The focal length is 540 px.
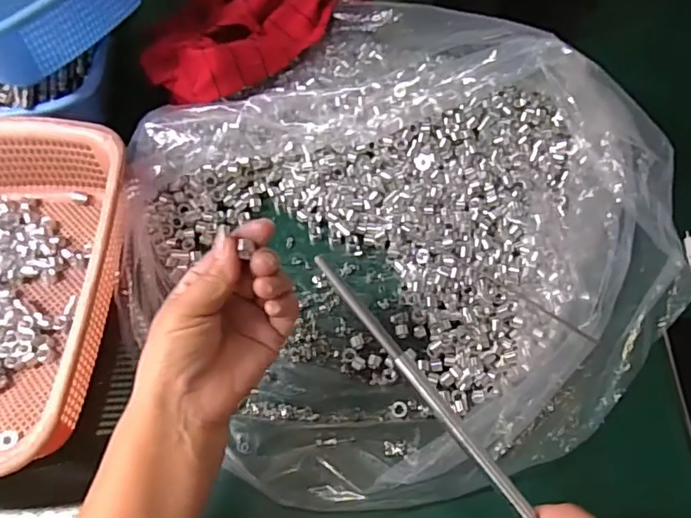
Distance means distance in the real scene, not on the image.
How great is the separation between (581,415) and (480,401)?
0.077 meters

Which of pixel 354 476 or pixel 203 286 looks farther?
pixel 354 476

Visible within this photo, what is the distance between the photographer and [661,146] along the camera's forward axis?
1.408 feet

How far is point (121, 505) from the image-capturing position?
0.307m

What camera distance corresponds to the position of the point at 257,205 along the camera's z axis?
525mm

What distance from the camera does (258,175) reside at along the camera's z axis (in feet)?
1.742

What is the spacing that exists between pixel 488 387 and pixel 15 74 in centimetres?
47.8

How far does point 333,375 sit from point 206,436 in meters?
0.131

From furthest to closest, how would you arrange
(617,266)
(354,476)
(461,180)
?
(461,180) → (617,266) → (354,476)

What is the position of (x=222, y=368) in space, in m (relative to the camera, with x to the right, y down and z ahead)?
(-0.077, 0.069, 0.343)

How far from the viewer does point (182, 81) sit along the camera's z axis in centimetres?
52.7

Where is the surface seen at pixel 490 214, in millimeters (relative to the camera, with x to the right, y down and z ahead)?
(135, -41, 493)

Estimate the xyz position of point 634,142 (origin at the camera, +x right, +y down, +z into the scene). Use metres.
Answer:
(0.248, -0.100, 0.449)

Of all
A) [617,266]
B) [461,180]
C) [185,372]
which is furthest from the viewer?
[461,180]

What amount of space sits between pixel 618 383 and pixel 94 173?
1.578 ft

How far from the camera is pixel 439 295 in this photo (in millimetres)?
460

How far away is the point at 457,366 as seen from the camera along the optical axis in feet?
1.421

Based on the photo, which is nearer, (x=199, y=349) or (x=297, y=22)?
(x=199, y=349)

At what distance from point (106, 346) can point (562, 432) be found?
1.207 ft

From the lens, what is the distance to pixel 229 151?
1.717ft

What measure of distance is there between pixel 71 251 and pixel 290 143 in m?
0.220

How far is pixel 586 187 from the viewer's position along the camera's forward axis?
18.99 inches

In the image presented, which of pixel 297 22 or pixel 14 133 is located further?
pixel 297 22
